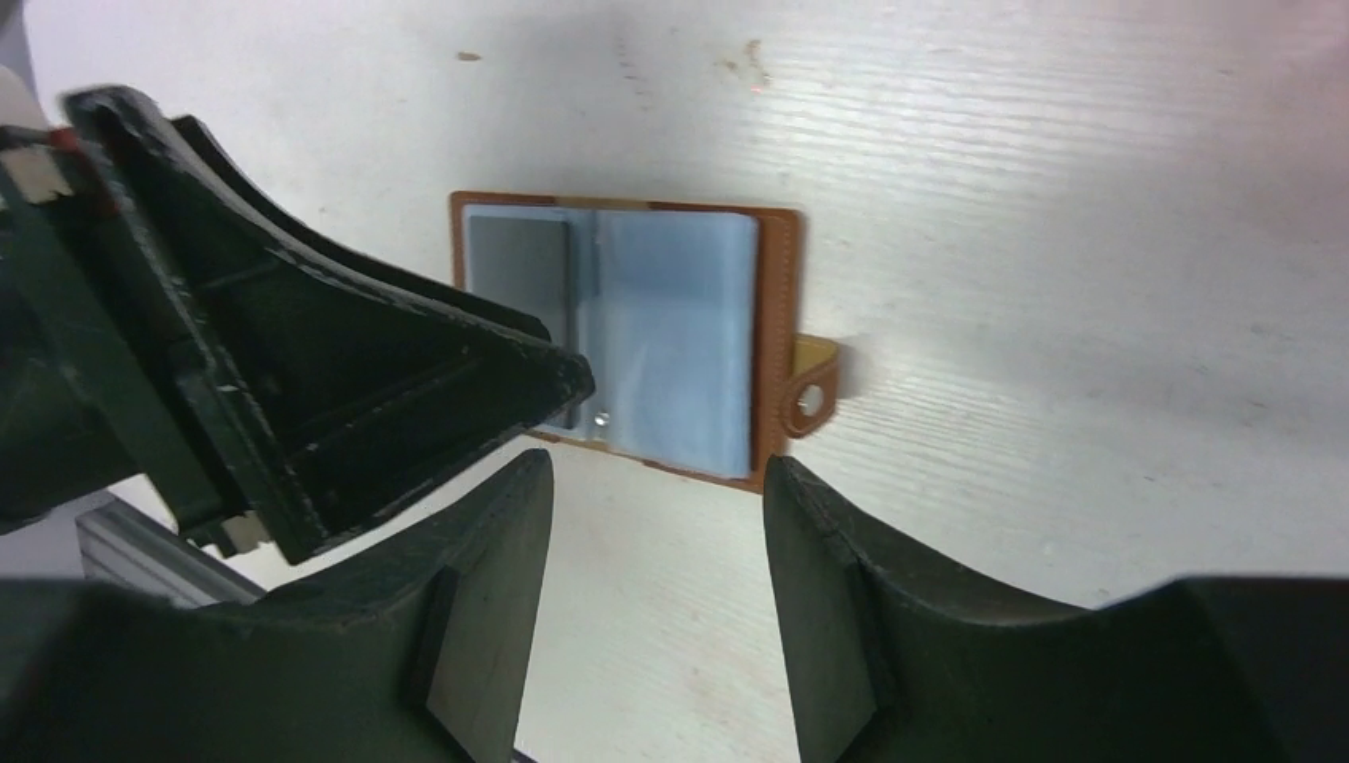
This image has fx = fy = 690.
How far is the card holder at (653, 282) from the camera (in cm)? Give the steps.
True size ≈ 10.0 cm
Edge pixels: (635, 456), (649, 202)
Size in pixels = sqrt((649 - 635)^2 + (456 - 202)^2) = 254 px
Distance = focal length * true size / size in pixels = 690 * 10.0 / 254 = 27.2 cm
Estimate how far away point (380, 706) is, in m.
0.059
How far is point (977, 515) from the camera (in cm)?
22.6
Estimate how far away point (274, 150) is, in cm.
35.7
